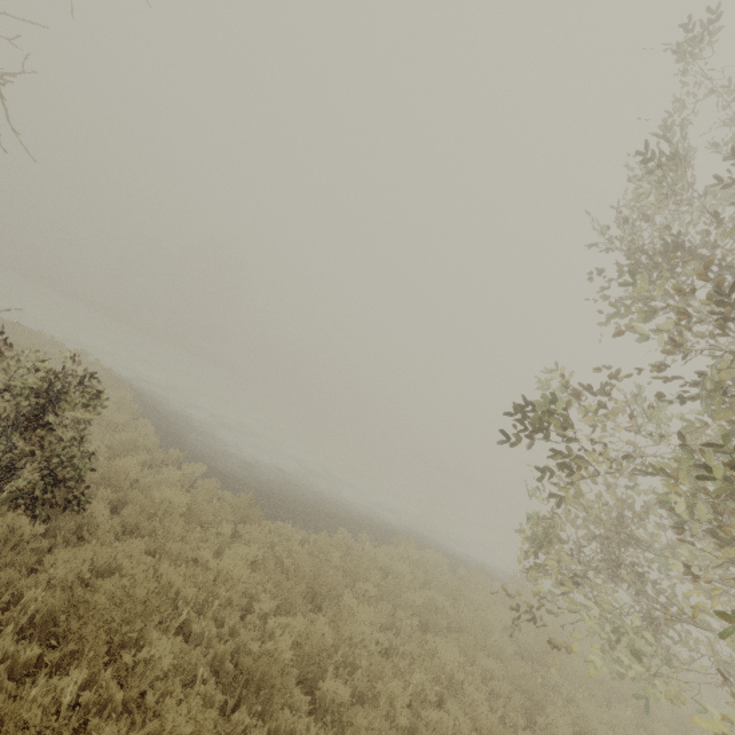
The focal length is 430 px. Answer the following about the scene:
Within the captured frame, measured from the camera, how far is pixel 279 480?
15477 mm

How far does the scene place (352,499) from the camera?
18017mm

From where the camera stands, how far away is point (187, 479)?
10330 millimetres

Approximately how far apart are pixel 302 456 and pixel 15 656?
18700 mm

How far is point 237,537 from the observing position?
878 cm

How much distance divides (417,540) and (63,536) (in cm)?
1253

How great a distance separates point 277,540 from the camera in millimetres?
9326

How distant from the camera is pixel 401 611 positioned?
29.6 feet

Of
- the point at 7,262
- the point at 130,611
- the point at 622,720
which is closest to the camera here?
the point at 130,611

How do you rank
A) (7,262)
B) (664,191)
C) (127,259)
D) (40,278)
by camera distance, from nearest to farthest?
(664,191)
(40,278)
(7,262)
(127,259)

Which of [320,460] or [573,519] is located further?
[320,460]

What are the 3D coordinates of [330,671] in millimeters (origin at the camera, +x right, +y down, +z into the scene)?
(-493, 4026, 5839)

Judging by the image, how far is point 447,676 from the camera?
287 inches

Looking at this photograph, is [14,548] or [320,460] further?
[320,460]

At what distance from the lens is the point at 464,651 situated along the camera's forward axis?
27.9ft

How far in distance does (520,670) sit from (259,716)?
5953mm

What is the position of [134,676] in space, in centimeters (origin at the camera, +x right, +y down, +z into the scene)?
(-245, 324, 461)

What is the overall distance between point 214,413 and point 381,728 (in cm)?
1939

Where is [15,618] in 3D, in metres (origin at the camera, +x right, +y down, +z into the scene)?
(-3.73, 2.65, 4.61)

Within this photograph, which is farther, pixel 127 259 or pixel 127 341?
pixel 127 259
